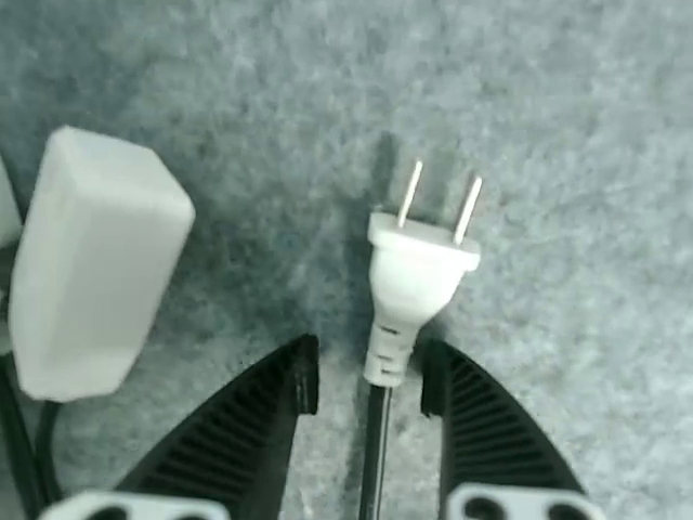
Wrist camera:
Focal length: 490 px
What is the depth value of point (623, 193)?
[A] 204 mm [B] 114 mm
[B] 114 mm
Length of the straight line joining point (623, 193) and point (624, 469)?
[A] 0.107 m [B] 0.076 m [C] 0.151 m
[B] 0.076 m
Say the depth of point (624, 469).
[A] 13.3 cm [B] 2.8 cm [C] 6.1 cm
[A] 13.3 cm
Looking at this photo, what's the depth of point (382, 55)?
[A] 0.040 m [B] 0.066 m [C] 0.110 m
[C] 0.110 m
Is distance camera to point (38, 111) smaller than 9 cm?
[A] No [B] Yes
[A] No
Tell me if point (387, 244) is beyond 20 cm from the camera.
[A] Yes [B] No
[B] No
